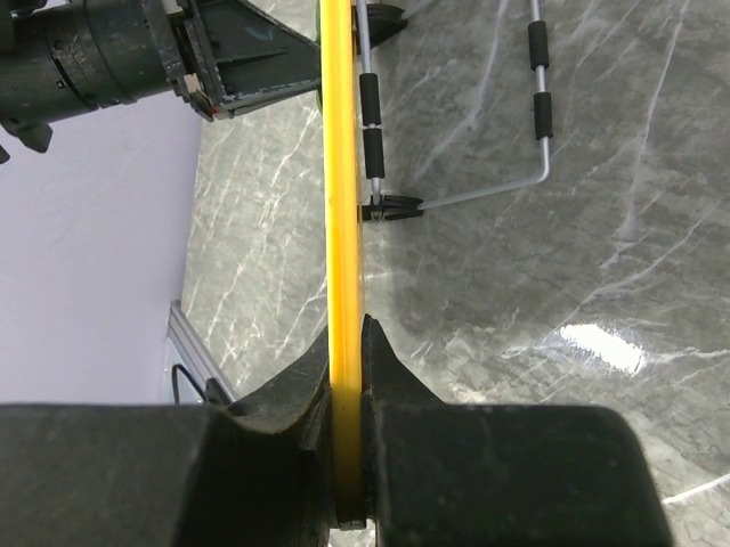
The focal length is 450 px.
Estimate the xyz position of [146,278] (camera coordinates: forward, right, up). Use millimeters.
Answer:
(750, -383, -12)

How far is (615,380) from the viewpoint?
253 mm

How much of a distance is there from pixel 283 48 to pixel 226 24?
3.5cm

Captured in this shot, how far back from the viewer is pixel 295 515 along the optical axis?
6.2cm

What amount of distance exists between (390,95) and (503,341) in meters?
0.217

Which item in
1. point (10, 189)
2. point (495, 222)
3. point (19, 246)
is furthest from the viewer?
point (19, 246)

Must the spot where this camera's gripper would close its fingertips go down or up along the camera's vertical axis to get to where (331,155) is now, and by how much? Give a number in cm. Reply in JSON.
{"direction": "up", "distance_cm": 4.2}

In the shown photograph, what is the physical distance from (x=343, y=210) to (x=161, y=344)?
2.787 feet

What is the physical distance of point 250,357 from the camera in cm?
58.9

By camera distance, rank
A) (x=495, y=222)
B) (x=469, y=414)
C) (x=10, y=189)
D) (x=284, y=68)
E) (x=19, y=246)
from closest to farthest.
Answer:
1. (x=469, y=414)
2. (x=284, y=68)
3. (x=495, y=222)
4. (x=10, y=189)
5. (x=19, y=246)

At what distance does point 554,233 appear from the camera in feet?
0.899

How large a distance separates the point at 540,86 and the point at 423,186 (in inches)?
4.33

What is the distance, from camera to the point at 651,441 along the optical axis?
0.792 feet

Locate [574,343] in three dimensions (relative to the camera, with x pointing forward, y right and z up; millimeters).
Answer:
(270, 121, -44)

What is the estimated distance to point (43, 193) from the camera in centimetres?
60.1

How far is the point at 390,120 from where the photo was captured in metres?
0.371

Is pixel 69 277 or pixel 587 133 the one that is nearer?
pixel 587 133

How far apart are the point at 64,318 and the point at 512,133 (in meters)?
0.725

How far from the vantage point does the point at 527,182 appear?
0.935 feet

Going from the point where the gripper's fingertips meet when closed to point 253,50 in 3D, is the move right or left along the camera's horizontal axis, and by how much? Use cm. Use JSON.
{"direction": "left", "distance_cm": 6.8}

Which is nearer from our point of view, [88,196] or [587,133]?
[587,133]

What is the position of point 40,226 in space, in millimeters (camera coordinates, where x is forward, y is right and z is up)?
(617, -465, 63)

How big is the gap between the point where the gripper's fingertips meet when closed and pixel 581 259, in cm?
17.3

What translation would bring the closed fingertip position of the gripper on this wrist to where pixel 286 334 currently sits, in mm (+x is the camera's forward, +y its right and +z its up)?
(367, -95, -54)

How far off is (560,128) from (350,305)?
229mm

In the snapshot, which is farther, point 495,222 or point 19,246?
point 19,246

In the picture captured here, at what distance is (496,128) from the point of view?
0.981 ft
